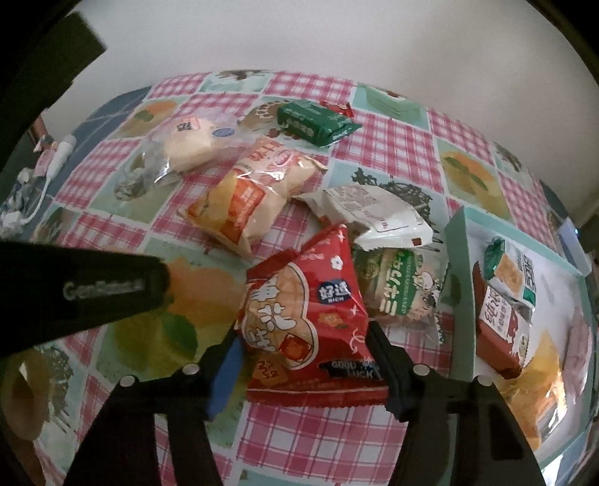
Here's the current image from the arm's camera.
In this image, the depth of the point at (463, 183) is roughly 21.3 cm.
Between the point at (373, 273) and the point at (341, 289), the one more in the foreground is the point at (341, 289).
The distance from the point at (450, 139) to the point at (373, 273) is 27.9 cm.
Of the point at (206, 153) and the point at (450, 139), the camera is farther from the point at (450, 139).
The point at (264, 376) sits 10.0 cm from the camera.
The camera is separated from the point at (319, 152) by 20.9 cm.
